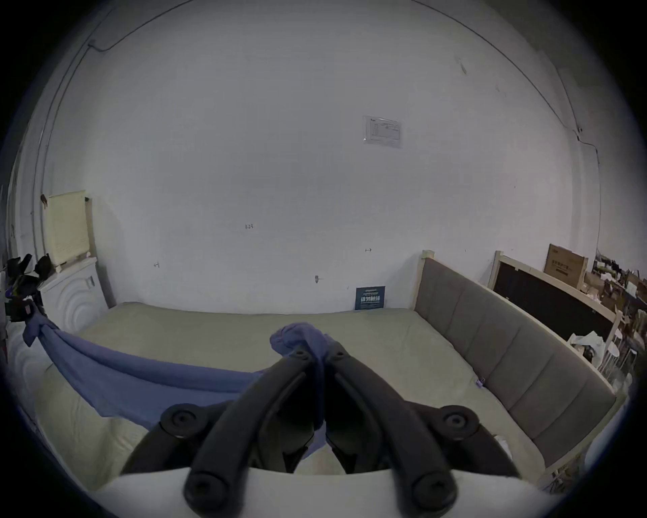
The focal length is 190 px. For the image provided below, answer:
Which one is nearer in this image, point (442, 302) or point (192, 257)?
point (442, 302)

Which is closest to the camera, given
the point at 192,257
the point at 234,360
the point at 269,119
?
the point at 234,360

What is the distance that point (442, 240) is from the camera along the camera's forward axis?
3.342 feet

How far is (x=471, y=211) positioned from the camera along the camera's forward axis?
0.992 metres

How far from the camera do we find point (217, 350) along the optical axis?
659 mm

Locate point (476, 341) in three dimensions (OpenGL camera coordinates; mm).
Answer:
(573, -307, -520)

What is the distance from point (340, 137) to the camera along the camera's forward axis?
0.805 m

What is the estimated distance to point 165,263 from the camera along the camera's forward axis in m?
0.866

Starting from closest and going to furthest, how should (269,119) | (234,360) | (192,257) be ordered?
(234,360) → (269,119) → (192,257)

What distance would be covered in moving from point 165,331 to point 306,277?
806mm

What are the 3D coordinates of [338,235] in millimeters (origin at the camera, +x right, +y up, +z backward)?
(75, 117, -945)

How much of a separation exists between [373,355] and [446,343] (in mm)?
331

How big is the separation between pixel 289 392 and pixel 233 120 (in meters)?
1.077

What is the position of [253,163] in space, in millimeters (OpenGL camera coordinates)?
(-333, 454, -799)

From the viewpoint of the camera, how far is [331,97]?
0.733 m

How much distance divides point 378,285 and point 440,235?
19.00 inches

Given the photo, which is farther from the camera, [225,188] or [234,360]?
[225,188]

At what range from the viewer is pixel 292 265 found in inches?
37.80

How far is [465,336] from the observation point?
58.3 cm

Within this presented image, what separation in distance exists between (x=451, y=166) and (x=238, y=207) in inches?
48.09

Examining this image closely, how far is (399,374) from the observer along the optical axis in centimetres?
57.1

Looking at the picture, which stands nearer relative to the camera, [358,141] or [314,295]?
[358,141]

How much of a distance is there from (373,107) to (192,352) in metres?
1.429
